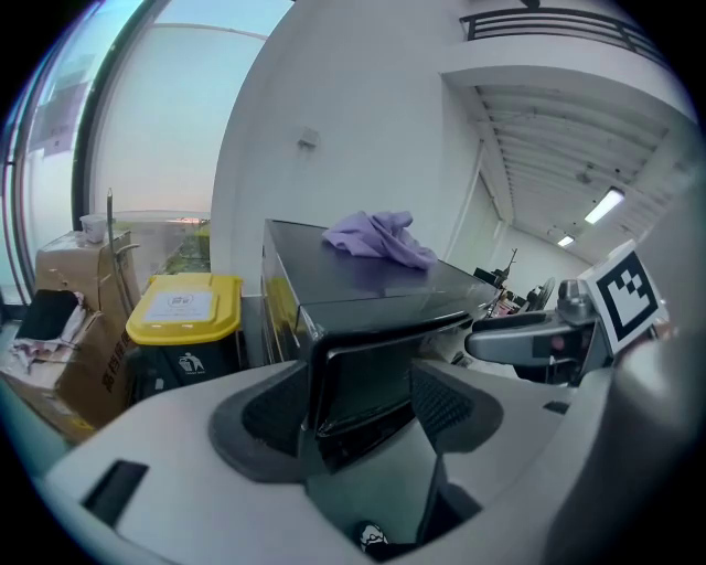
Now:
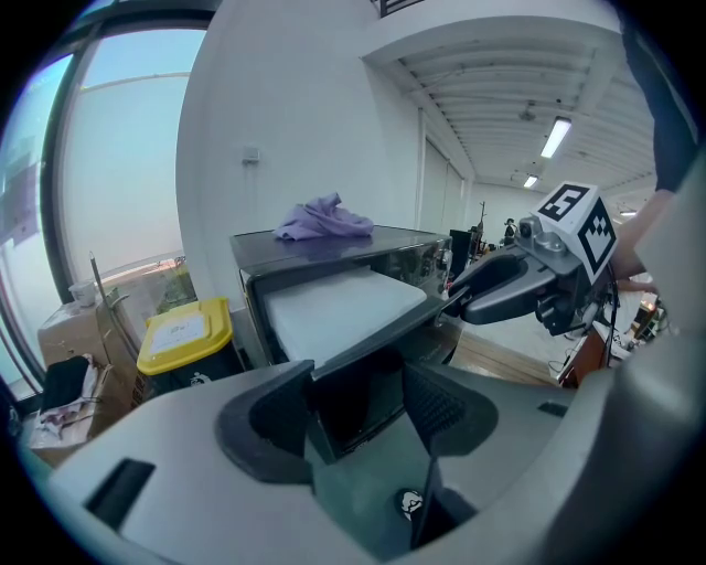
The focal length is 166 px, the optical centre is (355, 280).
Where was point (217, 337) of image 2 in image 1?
[221, 324]
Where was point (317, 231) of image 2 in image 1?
[376, 250]
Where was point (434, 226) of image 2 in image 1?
[461, 261]
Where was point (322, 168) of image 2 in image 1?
[376, 173]
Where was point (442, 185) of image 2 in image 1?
[480, 222]
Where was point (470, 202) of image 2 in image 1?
[501, 245]
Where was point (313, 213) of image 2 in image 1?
[380, 229]
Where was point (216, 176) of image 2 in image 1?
[268, 148]
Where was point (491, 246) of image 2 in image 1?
[509, 294]
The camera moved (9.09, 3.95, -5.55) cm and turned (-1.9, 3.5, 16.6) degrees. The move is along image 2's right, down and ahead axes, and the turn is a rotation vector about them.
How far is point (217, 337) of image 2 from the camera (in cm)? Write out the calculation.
In image 1: (221, 324)
Lens distortion: too large to triangulate
Depth by eye ≈ 44.2 cm
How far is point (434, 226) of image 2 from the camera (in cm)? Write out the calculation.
In image 1: (461, 261)
Lens distortion: too large to triangulate
Depth by eye ≈ 308.8 cm
